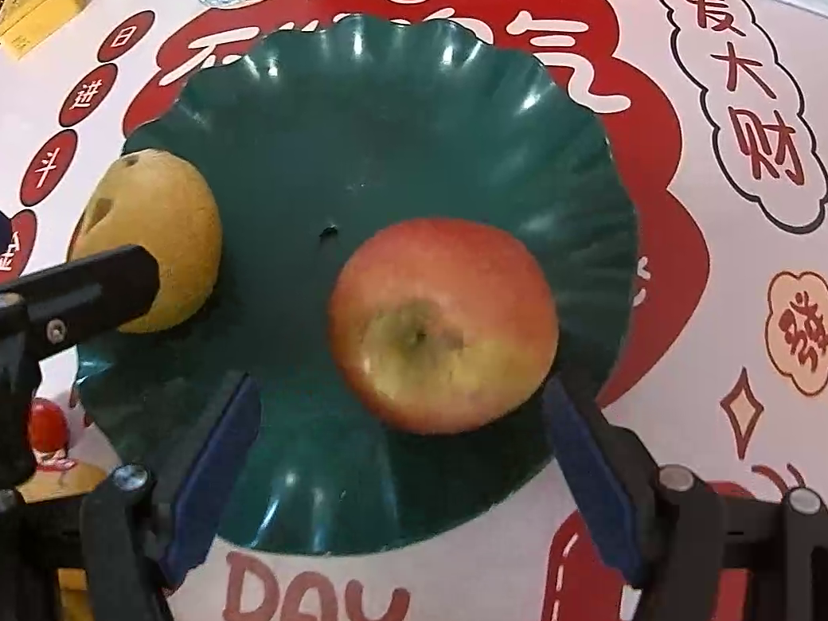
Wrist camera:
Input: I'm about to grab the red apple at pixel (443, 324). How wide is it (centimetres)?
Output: 6.5 centimetres
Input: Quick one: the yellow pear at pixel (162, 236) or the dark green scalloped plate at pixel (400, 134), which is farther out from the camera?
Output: the dark green scalloped plate
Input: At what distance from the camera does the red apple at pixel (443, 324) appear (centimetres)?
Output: 12.2 centimetres
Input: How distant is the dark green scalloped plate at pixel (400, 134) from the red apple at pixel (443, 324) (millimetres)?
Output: 120 millimetres
